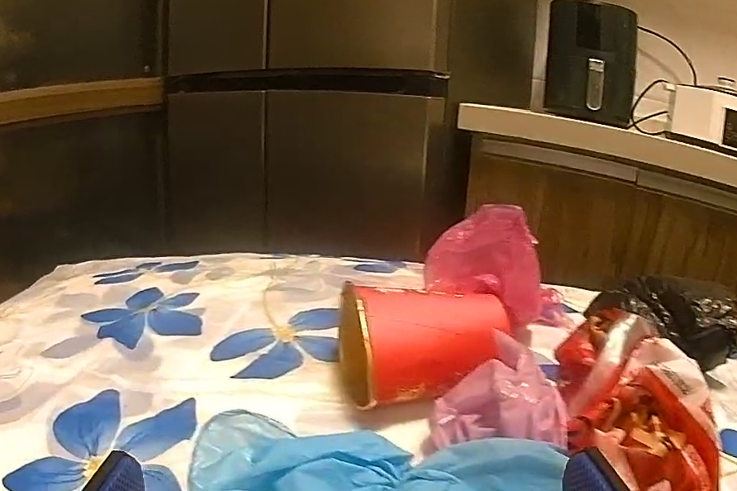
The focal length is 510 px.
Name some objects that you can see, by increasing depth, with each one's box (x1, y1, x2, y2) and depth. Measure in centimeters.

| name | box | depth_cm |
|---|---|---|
| pink plastic bag | [430, 331, 567, 449] | 20.2 |
| red paper cup | [339, 283, 510, 408] | 24.6 |
| pink plastic bag | [424, 204, 560, 328] | 34.3 |

